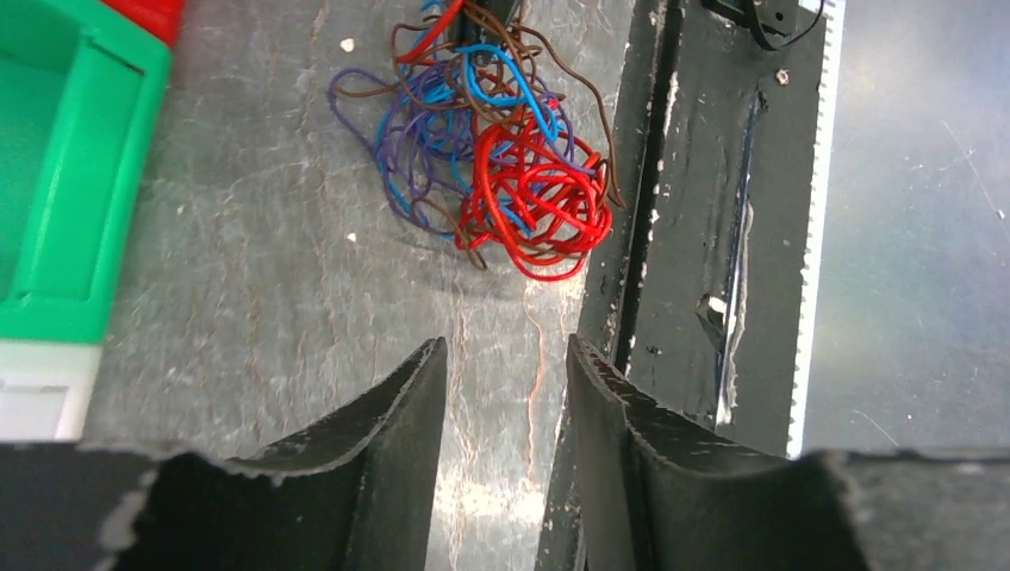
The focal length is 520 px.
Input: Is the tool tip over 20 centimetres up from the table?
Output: Nope
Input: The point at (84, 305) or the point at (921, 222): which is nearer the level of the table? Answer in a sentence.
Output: It's the point at (921, 222).
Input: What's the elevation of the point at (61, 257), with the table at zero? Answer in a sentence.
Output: It's 4 centimetres up.
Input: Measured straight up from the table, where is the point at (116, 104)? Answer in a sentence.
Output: Its height is 4 centimetres.
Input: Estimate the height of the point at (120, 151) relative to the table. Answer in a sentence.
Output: Its height is 4 centimetres.
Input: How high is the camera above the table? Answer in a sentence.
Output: The camera is at 25 centimetres.
